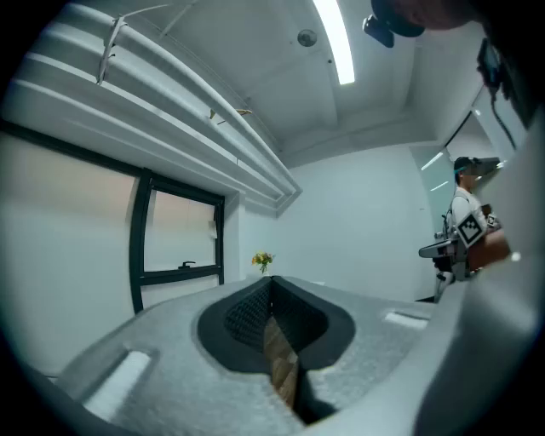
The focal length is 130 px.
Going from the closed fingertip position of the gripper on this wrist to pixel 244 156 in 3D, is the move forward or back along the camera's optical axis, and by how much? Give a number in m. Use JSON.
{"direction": "forward", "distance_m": 1.061}

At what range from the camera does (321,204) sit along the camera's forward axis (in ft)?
6.440

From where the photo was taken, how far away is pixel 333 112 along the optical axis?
5.732 feet

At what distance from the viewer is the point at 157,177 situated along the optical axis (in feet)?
2.912

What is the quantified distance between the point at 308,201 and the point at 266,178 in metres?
0.832

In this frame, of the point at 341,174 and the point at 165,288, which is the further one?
the point at 341,174

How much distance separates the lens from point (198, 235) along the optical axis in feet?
4.226

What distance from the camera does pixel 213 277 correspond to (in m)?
1.344

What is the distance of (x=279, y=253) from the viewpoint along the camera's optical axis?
216.1 cm

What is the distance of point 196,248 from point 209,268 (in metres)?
0.261

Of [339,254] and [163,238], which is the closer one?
[163,238]

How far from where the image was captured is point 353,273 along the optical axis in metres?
1.553

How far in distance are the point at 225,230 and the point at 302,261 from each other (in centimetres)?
126.1

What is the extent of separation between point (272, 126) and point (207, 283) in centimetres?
276.9

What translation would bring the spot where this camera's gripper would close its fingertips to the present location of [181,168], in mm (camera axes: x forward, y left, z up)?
(784, 751, 447)

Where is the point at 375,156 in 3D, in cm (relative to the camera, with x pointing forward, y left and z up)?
(163.1, -165.8, 96.3)

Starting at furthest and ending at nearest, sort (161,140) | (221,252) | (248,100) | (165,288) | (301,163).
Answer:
(301,163)
(248,100)
(221,252)
(165,288)
(161,140)

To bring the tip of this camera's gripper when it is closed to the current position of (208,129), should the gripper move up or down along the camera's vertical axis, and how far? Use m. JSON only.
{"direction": "up", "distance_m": 0.700}

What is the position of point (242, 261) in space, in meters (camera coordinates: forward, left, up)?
(1.350, 0.332, -0.493)

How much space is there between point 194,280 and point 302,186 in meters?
2.070

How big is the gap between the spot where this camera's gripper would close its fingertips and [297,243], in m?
2.011

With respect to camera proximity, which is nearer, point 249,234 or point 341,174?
point 249,234

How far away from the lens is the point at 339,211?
5.930ft

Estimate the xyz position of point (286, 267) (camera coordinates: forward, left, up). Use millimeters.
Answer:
(2052, -233, -862)

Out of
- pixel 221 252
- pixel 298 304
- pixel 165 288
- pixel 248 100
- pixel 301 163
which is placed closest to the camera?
pixel 298 304

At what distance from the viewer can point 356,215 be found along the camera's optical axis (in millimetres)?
1681

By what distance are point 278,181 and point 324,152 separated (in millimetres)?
1189
